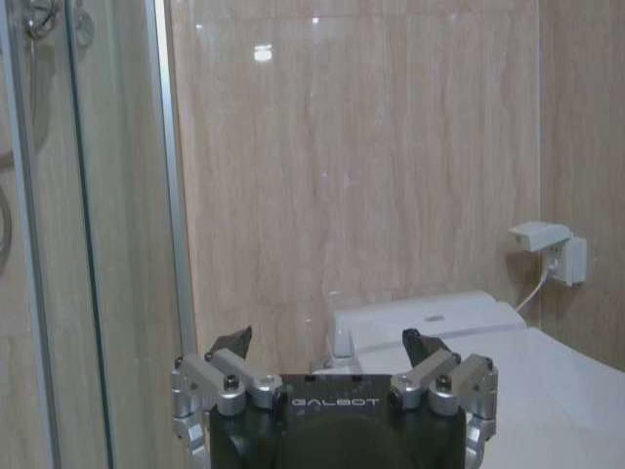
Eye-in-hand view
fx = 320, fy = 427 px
The spot at (608, 277) appears at a camera distance of 84.3 centimeters.
The camera is separated from the spot at (269, 113) by 91.9 centimeters.
The camera depth at the spot at (259, 304) is 91.4 centimeters.
